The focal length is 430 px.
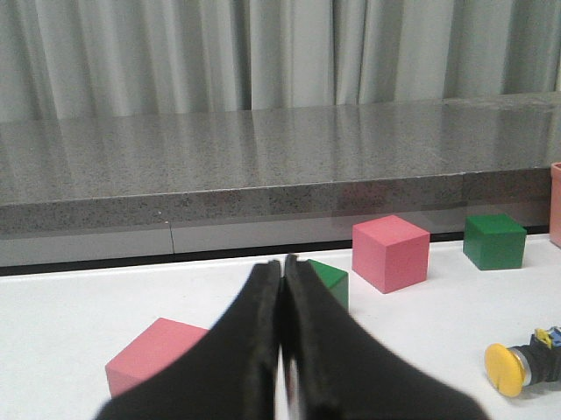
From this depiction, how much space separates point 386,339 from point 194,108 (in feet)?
2.81

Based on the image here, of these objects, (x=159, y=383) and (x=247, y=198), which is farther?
(x=247, y=198)

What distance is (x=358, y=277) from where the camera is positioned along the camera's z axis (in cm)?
50.4

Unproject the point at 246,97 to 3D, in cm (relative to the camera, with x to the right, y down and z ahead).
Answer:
(-9.0, -24.4, 112.6)

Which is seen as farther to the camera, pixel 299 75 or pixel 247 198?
pixel 299 75

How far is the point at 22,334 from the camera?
0.43 meters

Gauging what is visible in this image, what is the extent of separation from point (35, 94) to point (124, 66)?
255mm

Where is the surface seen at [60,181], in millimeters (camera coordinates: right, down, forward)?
(-302, -12, 594)

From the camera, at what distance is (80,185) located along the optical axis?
22.50 inches

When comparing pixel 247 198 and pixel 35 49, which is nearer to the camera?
pixel 247 198

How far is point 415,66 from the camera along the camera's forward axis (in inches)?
44.76

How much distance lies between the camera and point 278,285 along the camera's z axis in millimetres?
108

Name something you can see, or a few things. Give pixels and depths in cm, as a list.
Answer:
- button (525, 363): 32.8 cm

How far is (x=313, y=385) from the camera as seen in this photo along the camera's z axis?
6.4 cm

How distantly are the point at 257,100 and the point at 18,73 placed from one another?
586mm

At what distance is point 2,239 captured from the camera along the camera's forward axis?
0.54 m

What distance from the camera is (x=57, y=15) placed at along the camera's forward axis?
1023mm

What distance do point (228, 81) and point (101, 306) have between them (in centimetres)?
73.7
